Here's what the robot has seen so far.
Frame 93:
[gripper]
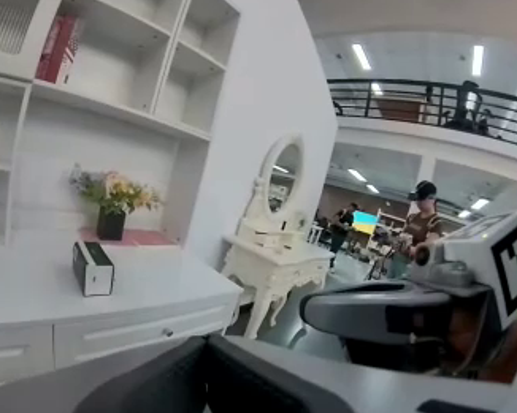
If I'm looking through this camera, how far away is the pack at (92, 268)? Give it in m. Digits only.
0.46
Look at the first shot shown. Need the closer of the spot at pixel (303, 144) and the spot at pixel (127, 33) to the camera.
spot at pixel (127, 33)
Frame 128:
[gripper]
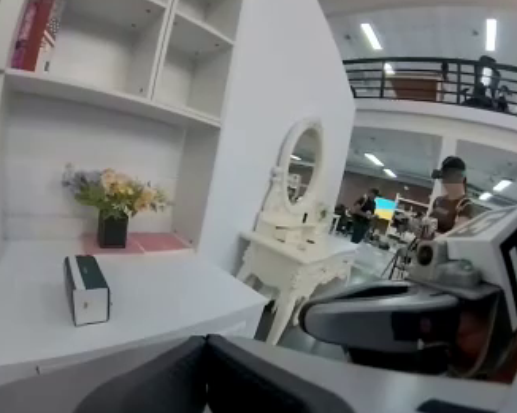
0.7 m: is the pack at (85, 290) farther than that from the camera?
no
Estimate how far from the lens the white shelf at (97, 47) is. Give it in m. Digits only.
0.65
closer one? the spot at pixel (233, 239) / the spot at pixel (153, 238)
spot at pixel (153, 238)
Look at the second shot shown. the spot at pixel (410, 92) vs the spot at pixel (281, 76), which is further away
spot at pixel (410, 92)
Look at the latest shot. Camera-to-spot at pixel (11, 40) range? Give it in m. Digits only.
0.31
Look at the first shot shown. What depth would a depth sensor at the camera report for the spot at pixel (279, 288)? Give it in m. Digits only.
1.47
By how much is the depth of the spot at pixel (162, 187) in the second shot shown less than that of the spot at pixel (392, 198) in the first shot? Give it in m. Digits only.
4.14
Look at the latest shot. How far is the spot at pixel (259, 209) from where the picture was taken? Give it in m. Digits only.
1.57
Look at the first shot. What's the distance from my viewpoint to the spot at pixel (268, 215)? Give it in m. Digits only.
1.84
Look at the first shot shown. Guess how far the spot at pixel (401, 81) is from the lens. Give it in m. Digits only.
4.20
